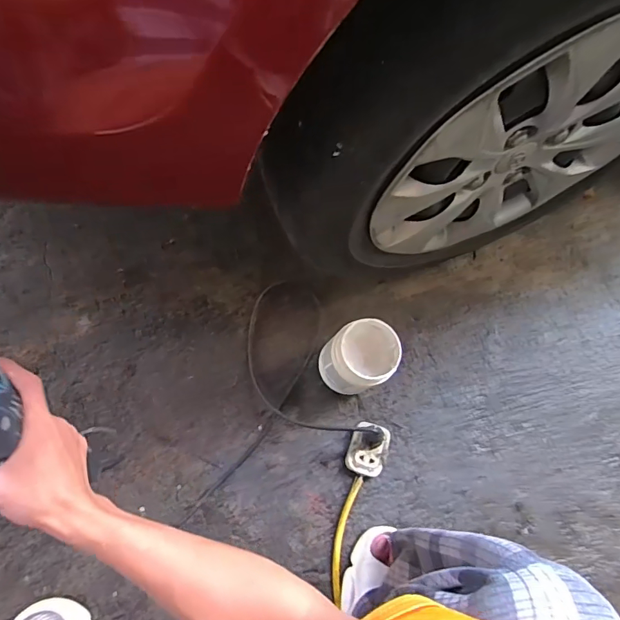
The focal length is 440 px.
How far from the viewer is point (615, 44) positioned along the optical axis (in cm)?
40.7

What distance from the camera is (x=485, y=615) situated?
294mm

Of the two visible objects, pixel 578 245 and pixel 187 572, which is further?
pixel 578 245

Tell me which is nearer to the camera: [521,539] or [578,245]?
[521,539]

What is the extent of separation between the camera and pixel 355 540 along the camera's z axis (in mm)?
667

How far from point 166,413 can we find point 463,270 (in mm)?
585

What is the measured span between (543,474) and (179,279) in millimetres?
696

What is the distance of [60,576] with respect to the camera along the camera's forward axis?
58.2cm

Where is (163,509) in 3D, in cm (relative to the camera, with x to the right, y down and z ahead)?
(-21.9, 29.9, 63.0)

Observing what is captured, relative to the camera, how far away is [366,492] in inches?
27.38

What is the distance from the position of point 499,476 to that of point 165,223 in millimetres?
706

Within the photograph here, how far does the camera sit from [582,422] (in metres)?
0.79

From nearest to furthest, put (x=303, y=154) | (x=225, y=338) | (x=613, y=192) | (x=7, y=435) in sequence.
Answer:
(x=7, y=435), (x=303, y=154), (x=225, y=338), (x=613, y=192)

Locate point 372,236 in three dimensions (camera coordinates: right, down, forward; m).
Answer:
(0.079, -0.093, 0.584)

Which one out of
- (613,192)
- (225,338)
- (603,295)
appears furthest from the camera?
(613,192)

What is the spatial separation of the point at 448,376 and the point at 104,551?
608 mm

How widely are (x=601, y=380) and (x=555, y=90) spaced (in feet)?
1.92

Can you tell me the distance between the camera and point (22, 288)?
689 millimetres

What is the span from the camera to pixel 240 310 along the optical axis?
2.469ft

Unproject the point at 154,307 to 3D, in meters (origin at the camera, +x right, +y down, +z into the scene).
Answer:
(-0.258, -0.003, 0.723)

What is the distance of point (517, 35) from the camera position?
38.5 cm

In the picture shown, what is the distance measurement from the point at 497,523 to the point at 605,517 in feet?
0.65

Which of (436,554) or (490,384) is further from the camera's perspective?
(490,384)
